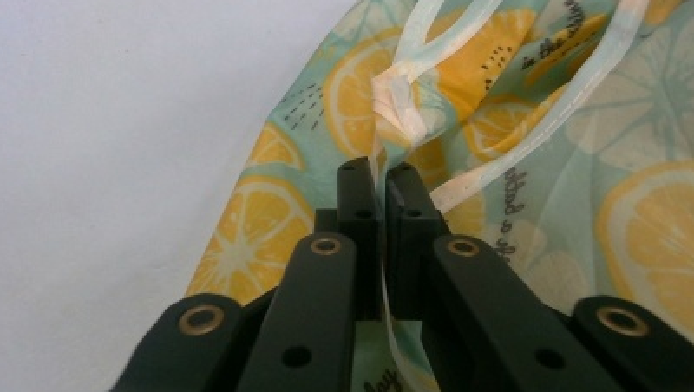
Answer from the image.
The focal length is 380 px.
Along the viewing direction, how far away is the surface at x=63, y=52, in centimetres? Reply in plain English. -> The depth of the surface at x=63, y=52 is 14.2 cm.
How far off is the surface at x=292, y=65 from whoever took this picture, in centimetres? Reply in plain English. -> Measured from the camera, the surface at x=292, y=65 is 14.9 cm away.
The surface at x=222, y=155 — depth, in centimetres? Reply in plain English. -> In camera coordinates, the surface at x=222, y=155 has a depth of 13.1 cm.
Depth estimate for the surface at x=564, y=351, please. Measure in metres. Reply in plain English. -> The surface at x=564, y=351 is at a depth of 0.050 m.
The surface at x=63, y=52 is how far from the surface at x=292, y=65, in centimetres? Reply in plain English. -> The actual distance between the surface at x=292, y=65 and the surface at x=63, y=52 is close to 8.6 cm.
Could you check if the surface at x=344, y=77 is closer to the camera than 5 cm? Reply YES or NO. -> NO
